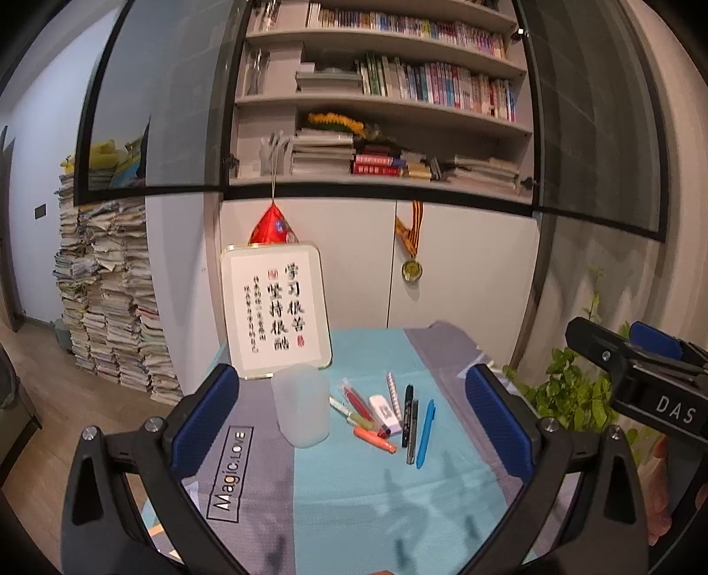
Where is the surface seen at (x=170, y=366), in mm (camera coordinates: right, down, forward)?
(-764, 320, 896)

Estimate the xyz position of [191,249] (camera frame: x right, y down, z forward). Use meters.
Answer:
(-0.478, -0.116, 0.682)

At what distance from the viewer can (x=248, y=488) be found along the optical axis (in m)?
0.242

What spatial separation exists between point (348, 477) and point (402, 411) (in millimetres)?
152

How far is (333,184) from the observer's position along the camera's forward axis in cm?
73.9

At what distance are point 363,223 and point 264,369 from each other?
483 millimetres

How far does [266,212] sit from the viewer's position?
0.717 meters

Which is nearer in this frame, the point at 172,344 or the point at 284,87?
the point at 284,87

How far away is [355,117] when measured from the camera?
822 mm

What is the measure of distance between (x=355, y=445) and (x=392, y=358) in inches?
9.37

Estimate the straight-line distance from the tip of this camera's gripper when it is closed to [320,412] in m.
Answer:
0.225

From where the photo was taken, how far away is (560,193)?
71.7 cm

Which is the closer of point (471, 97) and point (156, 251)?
point (156, 251)

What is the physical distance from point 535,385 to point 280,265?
3.445ft

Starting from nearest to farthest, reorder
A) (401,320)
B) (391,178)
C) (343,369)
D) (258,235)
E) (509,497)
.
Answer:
(509,497)
(343,369)
(258,235)
(391,178)
(401,320)

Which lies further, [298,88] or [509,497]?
[298,88]

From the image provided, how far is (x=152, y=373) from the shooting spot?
906mm

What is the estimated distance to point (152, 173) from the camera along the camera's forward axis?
1.940 ft

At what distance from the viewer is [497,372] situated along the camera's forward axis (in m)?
0.489

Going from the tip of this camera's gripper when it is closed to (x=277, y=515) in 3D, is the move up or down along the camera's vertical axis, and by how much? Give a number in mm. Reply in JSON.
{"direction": "down", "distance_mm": 216}

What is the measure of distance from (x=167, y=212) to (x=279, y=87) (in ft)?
1.728

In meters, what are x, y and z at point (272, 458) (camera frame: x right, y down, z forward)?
(-0.109, 0.224, 0.296)

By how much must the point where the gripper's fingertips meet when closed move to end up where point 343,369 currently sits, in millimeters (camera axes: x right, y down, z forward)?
(-23, 119, 373)

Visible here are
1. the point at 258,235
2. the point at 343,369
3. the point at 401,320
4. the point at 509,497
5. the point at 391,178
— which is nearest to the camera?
the point at 509,497

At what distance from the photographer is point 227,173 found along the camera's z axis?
69.4 cm

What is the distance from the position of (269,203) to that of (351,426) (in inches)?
24.13

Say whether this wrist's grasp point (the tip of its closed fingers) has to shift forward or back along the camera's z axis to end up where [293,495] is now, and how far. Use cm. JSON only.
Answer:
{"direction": "forward", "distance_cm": 11.3}
